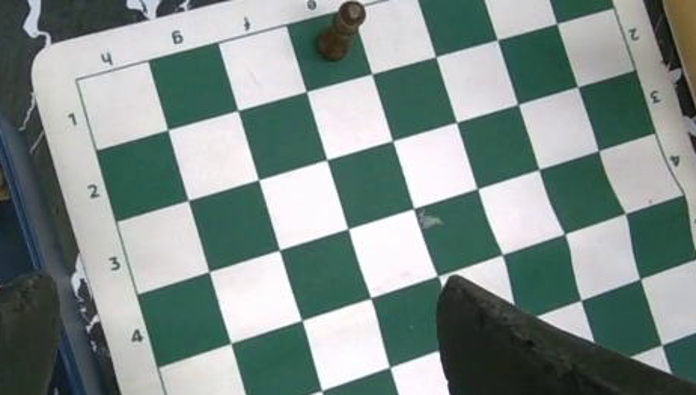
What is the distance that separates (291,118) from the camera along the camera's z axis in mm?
335

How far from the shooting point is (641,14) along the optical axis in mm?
393

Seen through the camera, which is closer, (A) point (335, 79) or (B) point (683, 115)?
(A) point (335, 79)

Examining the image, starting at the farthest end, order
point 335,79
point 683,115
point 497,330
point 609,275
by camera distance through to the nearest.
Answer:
1. point 683,115
2. point 609,275
3. point 335,79
4. point 497,330

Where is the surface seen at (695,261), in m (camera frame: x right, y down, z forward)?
(0.188, 0.036, 0.383)

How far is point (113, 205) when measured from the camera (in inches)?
12.12

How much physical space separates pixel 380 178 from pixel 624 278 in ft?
0.473

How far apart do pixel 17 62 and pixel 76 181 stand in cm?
6.7

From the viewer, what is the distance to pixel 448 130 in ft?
1.167

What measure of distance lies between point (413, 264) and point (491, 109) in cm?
9.5

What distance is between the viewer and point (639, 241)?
376 mm

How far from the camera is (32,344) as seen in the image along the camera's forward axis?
0.401ft

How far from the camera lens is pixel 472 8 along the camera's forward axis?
1.206 ft

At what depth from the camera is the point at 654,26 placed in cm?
39.6

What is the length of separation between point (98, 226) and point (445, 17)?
21.3cm

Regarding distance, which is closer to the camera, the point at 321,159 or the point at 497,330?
the point at 497,330

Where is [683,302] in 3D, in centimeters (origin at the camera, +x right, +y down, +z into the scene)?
(18.0, 5.7, 37.9)

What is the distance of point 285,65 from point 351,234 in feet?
0.306

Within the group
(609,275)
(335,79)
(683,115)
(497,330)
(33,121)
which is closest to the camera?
(497,330)

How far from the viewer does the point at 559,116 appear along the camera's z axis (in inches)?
14.69

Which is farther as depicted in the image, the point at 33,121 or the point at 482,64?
the point at 482,64

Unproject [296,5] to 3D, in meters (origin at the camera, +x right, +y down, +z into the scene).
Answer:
(-0.028, -0.100, 0.342)

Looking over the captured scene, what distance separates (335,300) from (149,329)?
0.093 m
